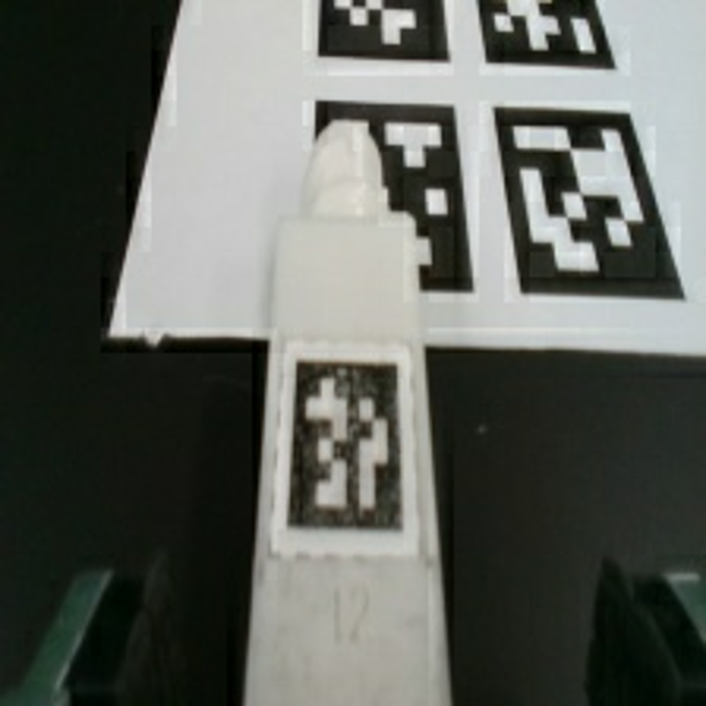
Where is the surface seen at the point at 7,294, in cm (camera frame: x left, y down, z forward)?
(9.6, -0.8, 13.7)

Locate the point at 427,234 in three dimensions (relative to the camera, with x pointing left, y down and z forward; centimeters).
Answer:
(-2.1, -1.9, 14.9)

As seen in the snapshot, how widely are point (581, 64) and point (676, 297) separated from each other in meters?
0.064

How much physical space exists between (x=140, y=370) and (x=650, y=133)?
0.546ft

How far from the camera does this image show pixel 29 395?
125mm

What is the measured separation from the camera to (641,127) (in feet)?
0.557

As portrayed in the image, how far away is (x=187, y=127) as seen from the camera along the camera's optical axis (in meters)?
0.163

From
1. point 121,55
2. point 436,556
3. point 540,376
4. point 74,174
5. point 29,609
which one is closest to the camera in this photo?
point 436,556

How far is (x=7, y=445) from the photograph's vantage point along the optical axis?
0.120m

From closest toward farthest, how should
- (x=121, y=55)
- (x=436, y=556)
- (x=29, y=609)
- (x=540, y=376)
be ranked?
(x=436, y=556)
(x=29, y=609)
(x=540, y=376)
(x=121, y=55)

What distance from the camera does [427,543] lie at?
8.2 cm

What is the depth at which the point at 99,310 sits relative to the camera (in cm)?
13.6

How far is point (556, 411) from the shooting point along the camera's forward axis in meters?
0.128

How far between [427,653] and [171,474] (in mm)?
70

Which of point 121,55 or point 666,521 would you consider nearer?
point 666,521

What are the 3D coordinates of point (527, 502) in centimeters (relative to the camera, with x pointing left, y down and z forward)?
(-4.0, 2.1, 11.8)

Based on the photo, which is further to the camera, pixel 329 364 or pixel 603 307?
pixel 603 307

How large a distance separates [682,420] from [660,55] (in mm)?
97

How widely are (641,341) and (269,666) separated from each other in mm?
114

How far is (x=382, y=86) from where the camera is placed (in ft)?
0.571

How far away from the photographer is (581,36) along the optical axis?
7.42 inches

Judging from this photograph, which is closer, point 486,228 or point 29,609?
point 29,609

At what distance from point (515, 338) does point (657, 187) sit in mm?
64
